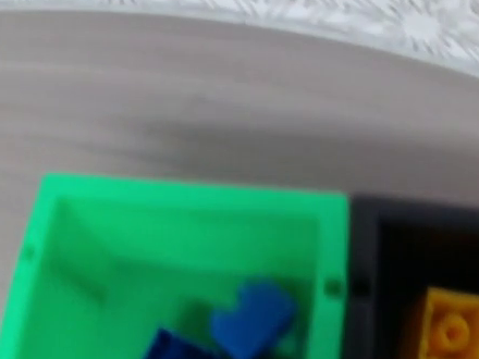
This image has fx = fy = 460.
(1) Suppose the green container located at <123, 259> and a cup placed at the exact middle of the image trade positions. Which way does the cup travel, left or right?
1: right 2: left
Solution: 2
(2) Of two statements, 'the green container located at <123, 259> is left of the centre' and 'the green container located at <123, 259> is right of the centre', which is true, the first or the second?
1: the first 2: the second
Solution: 1
